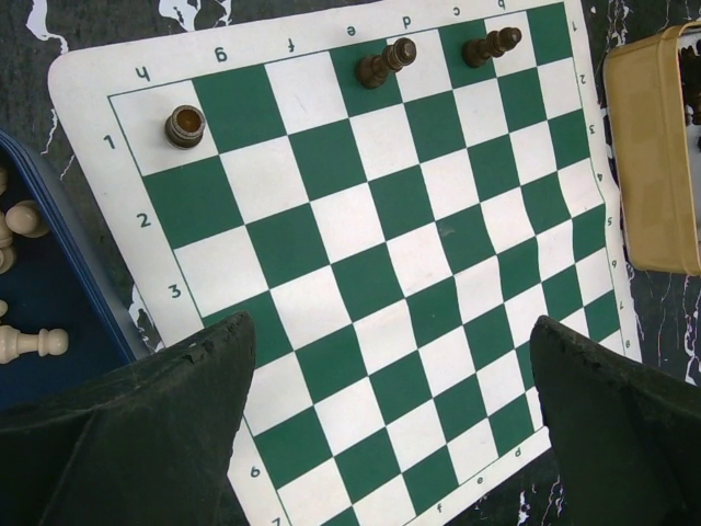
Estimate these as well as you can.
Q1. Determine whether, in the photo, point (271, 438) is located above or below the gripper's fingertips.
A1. Below

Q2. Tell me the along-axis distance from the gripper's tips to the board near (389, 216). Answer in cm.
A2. About 12.3 cm

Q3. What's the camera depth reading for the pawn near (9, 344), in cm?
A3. About 19.2 cm

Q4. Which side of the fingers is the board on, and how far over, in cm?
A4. 0.3 cm to the left

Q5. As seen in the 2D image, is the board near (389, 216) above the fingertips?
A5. Yes

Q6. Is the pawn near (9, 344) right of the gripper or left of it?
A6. Left

